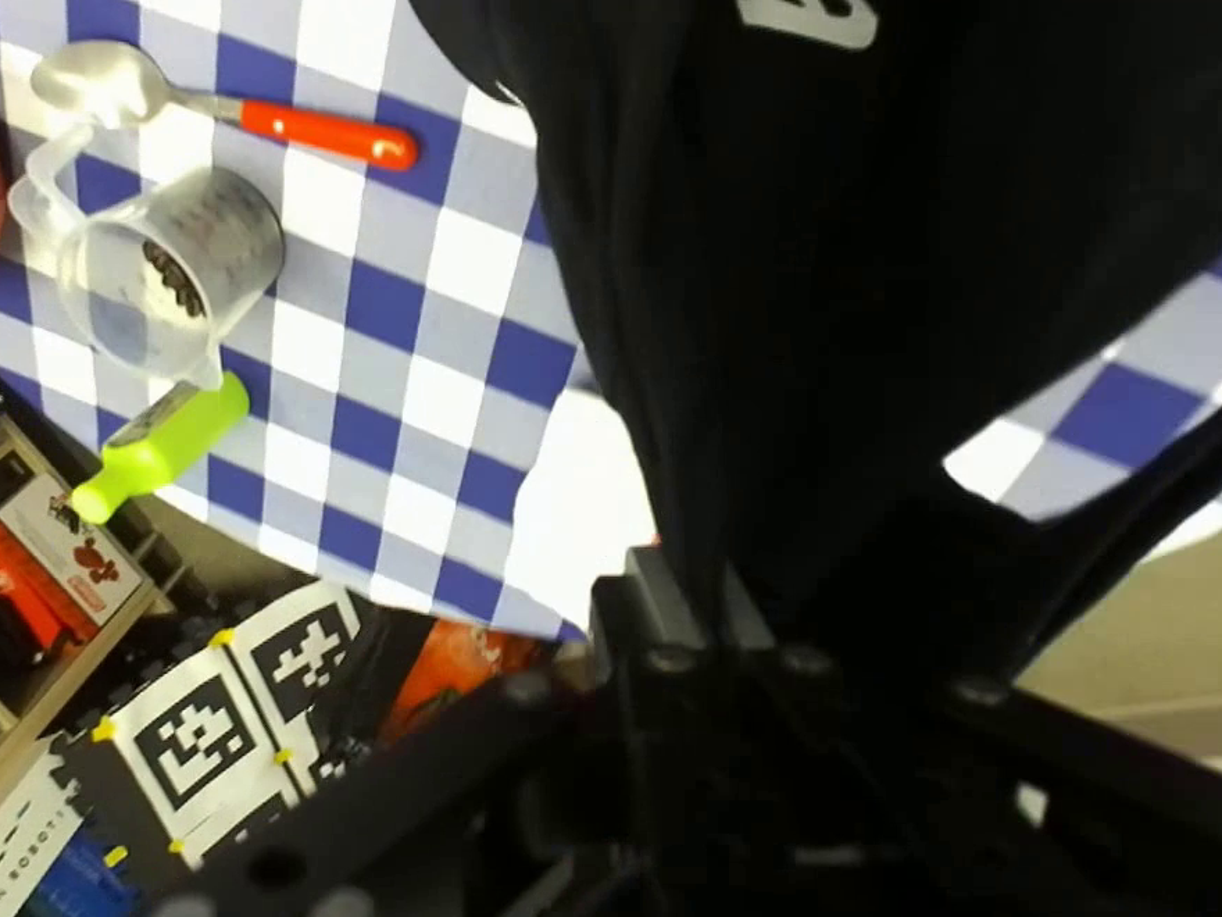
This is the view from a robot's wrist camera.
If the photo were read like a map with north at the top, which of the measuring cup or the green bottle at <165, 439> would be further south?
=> the green bottle
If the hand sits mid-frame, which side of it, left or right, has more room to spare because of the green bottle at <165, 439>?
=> right
